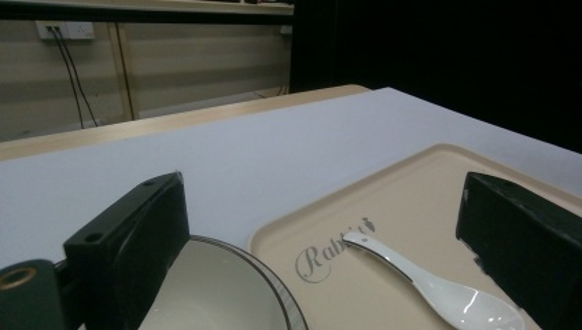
Tell me how far it is between the spoon near 426,285 and point 114,66. [cm]
They're about 141 cm apart.
Can you tell me whether the spoon near 426,285 or point 224,74 is closer to the camera?
It looks like the spoon near 426,285 is nearer.
Judge whether point 172,102 lies more than 110 cm away from the camera. Reply YES or NO.
YES
As seen in the photo, which lies farther from the camera: point 335,308 or point 110,51?
Point 110,51 is further away.
What's the depth to point 196,194? [cm]
Its depth is about 30 cm.
